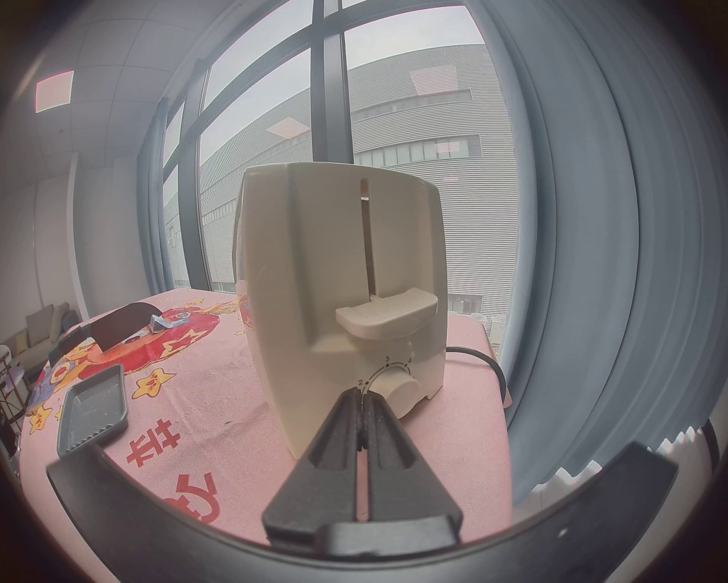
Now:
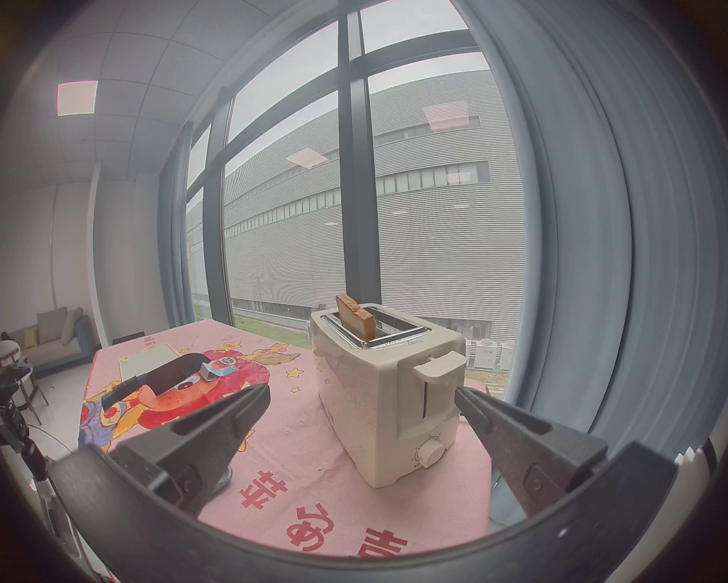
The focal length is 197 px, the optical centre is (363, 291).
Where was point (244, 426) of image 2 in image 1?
on the gripper
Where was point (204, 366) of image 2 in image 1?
[153, 318]
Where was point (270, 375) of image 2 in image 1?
[218, 322]
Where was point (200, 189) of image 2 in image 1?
[175, 167]
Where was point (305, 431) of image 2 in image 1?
[231, 375]
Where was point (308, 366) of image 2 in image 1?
hidden
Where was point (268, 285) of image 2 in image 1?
hidden
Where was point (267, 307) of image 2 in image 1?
hidden
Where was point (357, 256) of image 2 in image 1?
hidden
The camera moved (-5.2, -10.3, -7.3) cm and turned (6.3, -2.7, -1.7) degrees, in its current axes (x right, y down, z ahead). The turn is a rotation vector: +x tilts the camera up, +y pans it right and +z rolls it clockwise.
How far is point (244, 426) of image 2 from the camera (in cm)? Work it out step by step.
Match in image 1: it moves with the camera, so can't triangulate
Depth ~ 6.8 cm
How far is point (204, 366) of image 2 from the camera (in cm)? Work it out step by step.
Match in image 1: (153, 318)
Lens distortion: too large to triangulate
Depth ~ 37.3 cm
